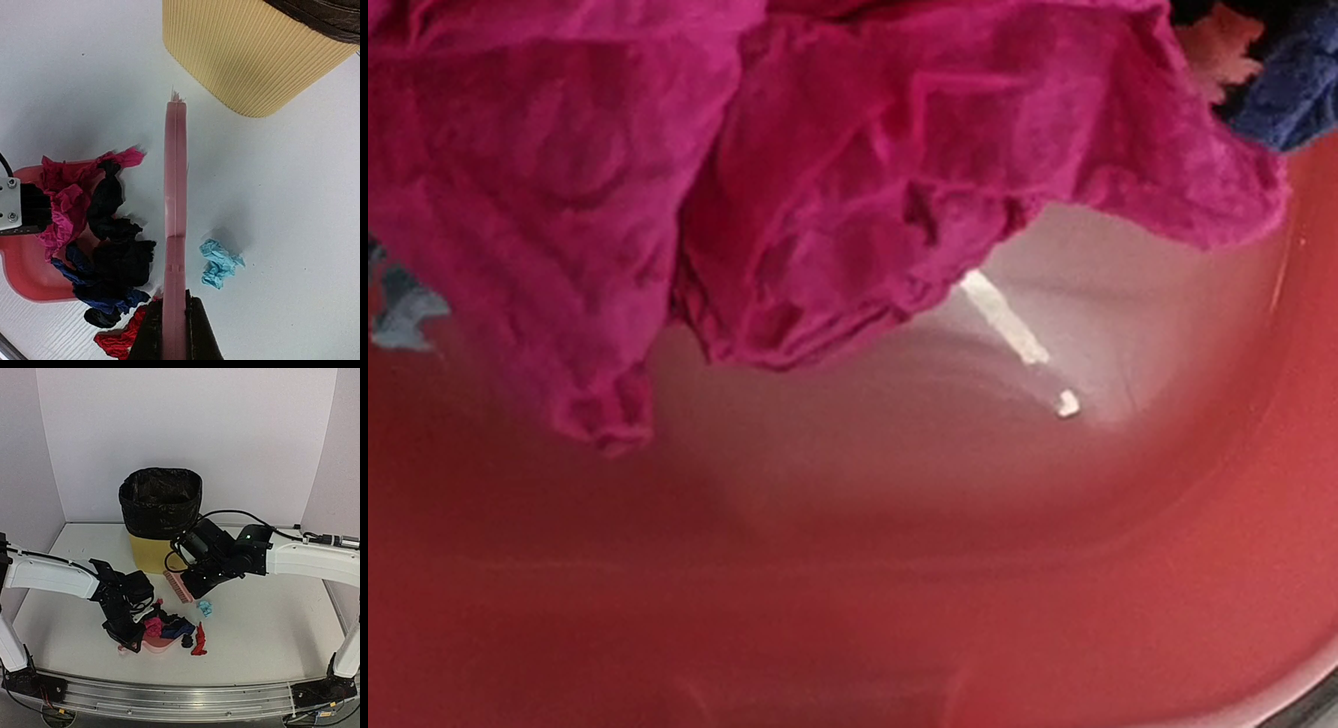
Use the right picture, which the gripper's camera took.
Estimate the true distance between the spot at (921, 703) and the spot at (1092, 464). (in cm) Tell me briefly.
Roughly 4.0 centimetres.
How far are the pink dustpan located at (812, 559) and the spot at (713, 619) from each other? (in cm) Answer in a sentence.
I'd say 1.5 centimetres.
Work out how far the pink dustpan located at (812, 559) is from the camera's viewpoint. (in cm) Tell me briefly.
9.1 centimetres or so.
Give the depth of the spot at (713, 619) relative to the camera. (in cm) Answer in a sentence.
The camera is 8.2 centimetres from the spot at (713, 619).
Give the depth of the spot at (921, 703) relative to the camera. (in cm) Tell me briefly.
Approximately 7.0 centimetres.
how far away is the spot at (1237, 456) from the camera in this shot
(in cm) Tell me briefly.
9.4 centimetres.
